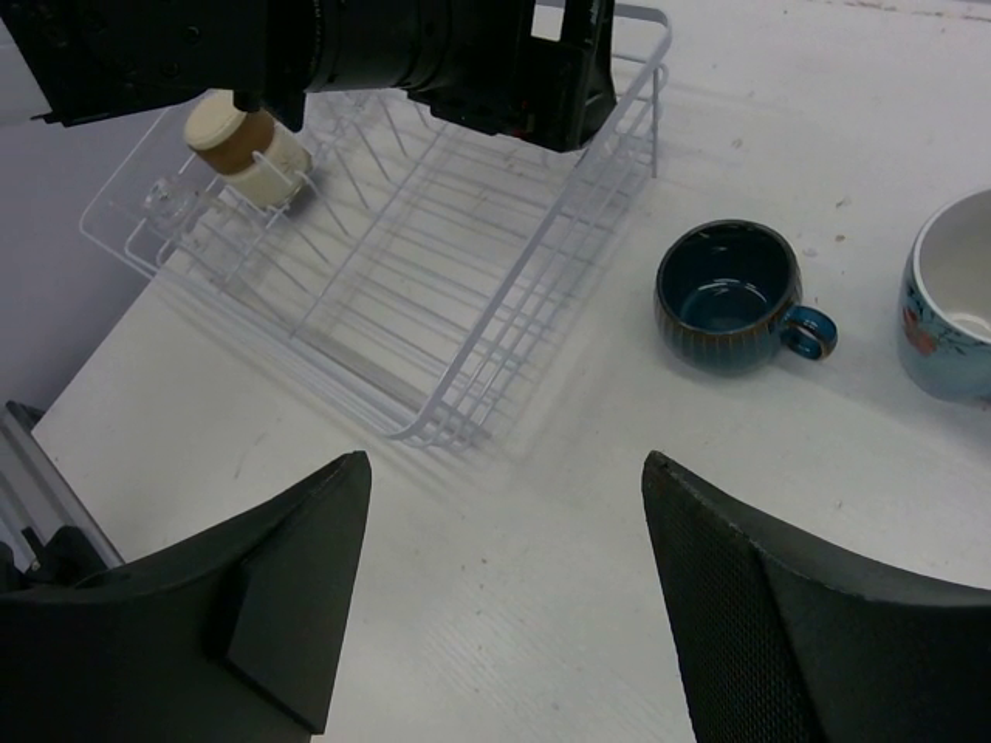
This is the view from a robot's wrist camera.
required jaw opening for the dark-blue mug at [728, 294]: 7.7cm
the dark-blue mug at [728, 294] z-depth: 39.3cm
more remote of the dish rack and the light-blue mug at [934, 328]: The dish rack
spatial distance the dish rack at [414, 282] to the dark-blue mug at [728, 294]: 24.3cm
